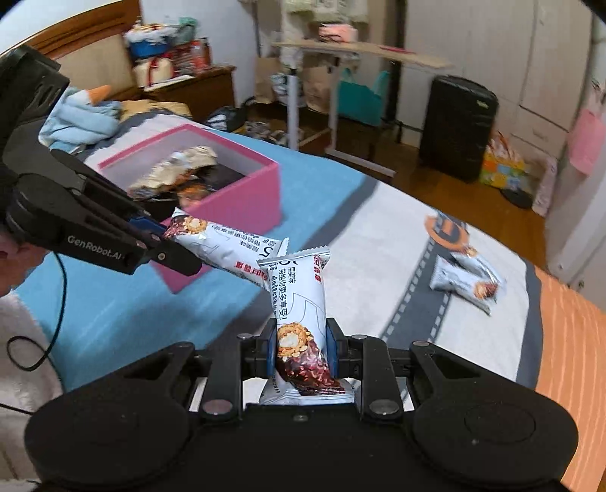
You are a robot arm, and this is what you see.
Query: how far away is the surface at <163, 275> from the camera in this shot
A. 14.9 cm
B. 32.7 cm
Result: B.
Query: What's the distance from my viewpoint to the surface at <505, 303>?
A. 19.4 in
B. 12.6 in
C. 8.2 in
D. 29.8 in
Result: B.
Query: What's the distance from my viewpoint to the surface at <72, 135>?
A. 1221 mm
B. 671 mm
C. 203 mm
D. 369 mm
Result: B.
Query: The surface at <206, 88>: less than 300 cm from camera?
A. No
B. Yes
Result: B.
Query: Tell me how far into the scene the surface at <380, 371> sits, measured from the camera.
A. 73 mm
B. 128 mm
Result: A.
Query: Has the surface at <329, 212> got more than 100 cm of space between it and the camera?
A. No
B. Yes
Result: A.
